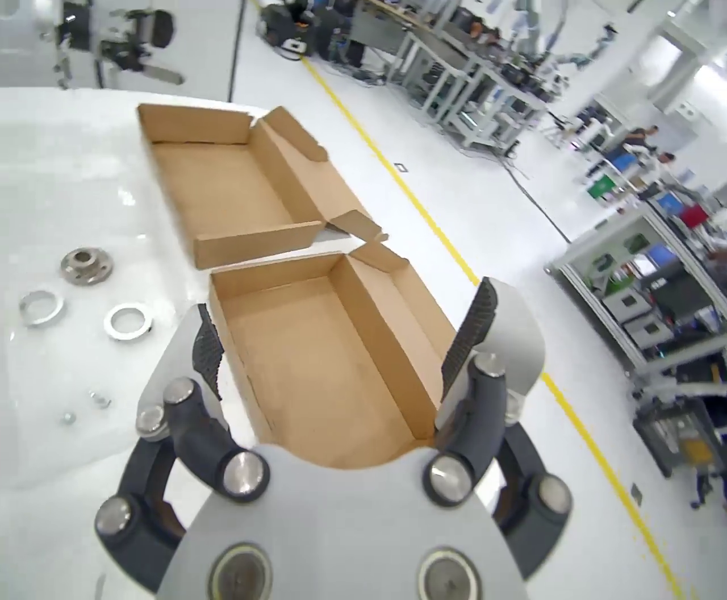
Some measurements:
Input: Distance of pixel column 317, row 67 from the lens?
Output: 3.02 metres
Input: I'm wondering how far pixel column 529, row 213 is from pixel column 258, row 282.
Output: 3.94 metres
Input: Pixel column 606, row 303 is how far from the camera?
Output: 2.35 metres
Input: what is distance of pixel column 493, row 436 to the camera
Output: 0.07 metres
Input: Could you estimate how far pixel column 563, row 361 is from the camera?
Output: 1.98 metres
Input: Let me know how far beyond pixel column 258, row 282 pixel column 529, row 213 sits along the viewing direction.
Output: 2.93 metres
